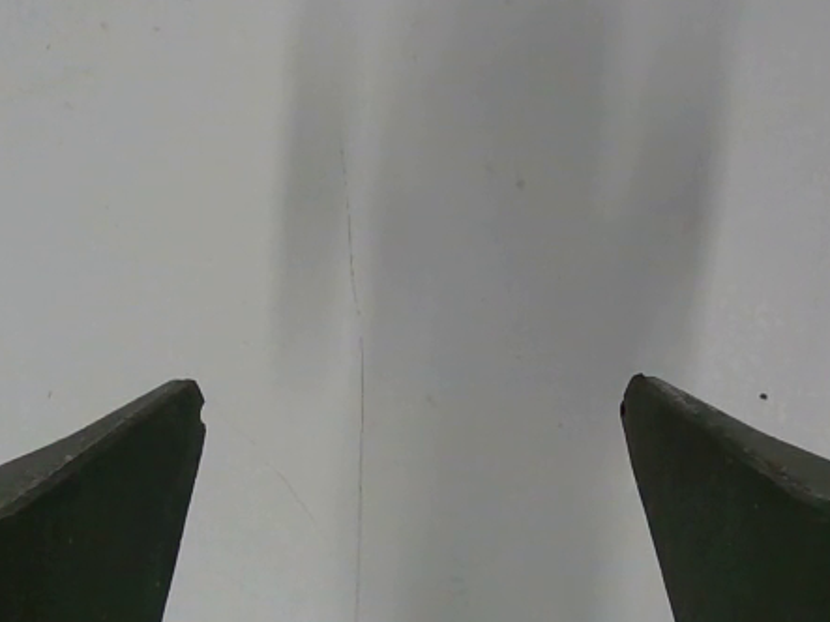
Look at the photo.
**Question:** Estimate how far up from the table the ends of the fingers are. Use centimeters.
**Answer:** 11.7

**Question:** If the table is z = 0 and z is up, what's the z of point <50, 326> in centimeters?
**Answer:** 0.0

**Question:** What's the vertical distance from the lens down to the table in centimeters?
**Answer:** 25.6

